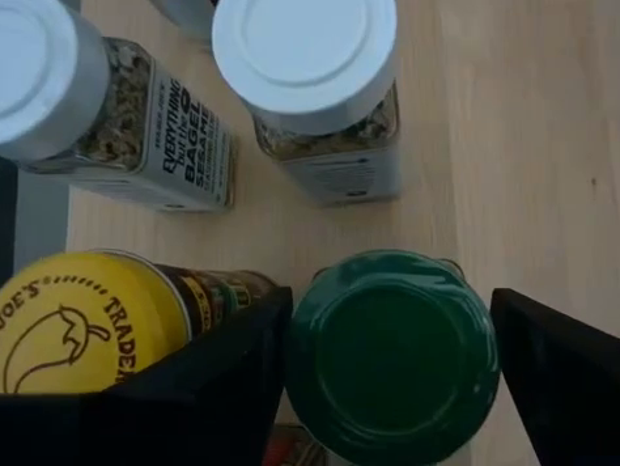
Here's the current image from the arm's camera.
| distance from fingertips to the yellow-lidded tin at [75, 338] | 7 centimetres |
